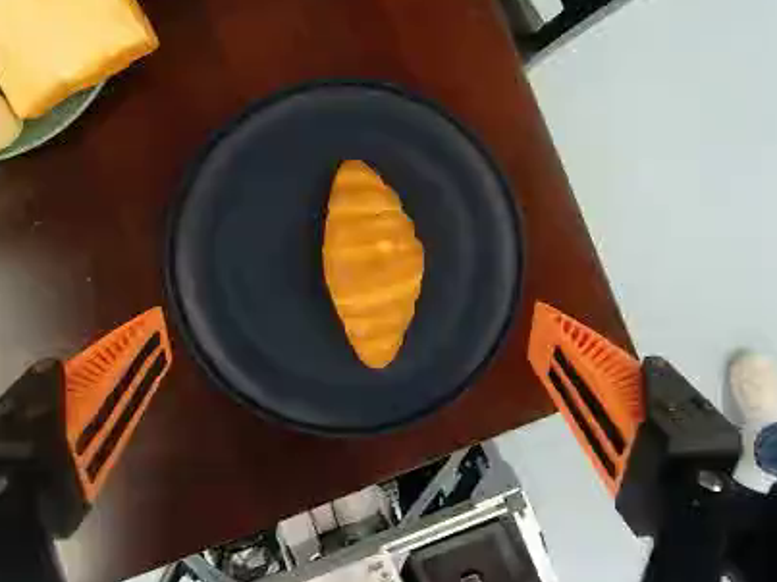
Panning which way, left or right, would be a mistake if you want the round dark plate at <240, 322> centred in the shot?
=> right
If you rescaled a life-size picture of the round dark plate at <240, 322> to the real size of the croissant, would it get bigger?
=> no
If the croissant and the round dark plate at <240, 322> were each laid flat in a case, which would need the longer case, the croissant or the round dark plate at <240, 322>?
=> the round dark plate
